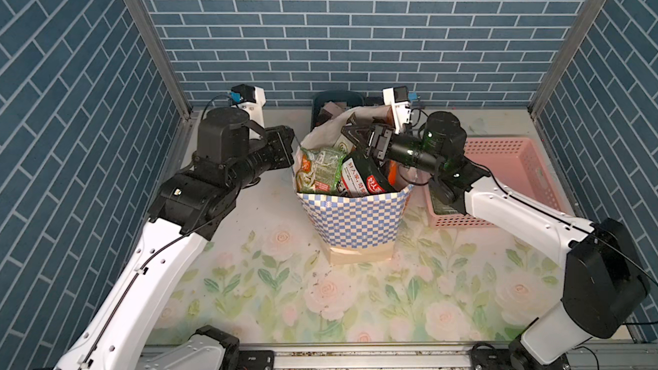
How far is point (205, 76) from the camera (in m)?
1.170
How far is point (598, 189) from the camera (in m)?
0.975
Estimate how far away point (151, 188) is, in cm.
108.0
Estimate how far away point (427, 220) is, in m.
0.981
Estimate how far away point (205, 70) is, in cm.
115.7
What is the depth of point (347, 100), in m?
1.222
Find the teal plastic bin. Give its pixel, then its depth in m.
(335, 95), 1.209 m
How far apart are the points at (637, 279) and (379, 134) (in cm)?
41.9
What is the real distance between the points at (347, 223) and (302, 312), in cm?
24.8
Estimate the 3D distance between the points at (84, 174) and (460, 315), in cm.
88.0
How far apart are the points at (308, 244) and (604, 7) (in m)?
0.983
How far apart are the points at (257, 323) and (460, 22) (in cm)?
92.4
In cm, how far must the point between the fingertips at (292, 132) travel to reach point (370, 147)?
14.9
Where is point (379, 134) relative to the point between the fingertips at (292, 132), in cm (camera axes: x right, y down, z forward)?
16.3, 0.3, -1.9
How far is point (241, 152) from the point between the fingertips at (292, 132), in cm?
19.4
